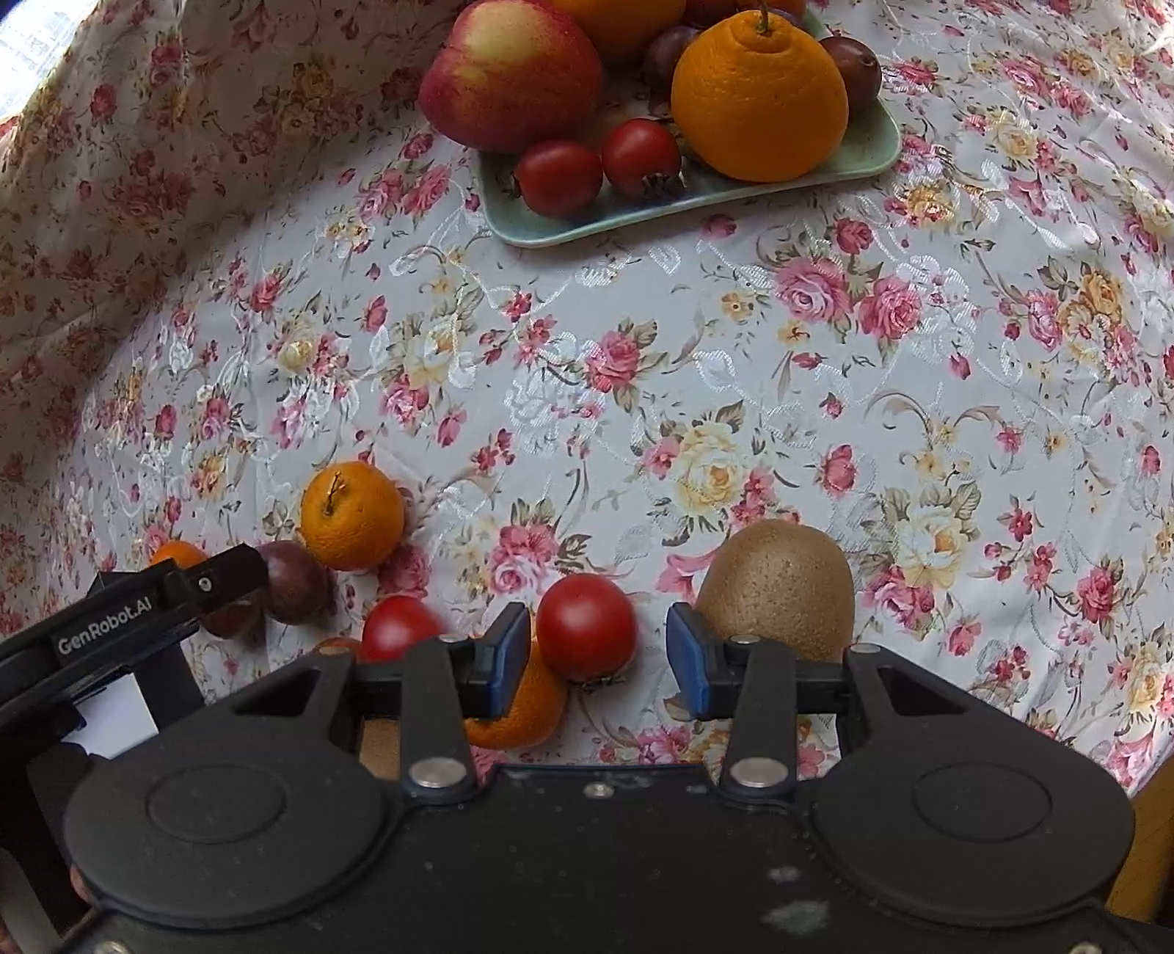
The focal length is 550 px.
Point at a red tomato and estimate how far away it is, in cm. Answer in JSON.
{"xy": [585, 624], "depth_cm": 16.7}
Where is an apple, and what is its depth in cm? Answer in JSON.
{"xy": [515, 78], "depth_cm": 16.1}
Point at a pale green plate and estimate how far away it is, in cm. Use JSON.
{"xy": [870, 147], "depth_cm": 18.5}
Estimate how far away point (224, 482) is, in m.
0.239
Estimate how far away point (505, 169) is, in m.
0.217
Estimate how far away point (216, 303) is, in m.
0.258
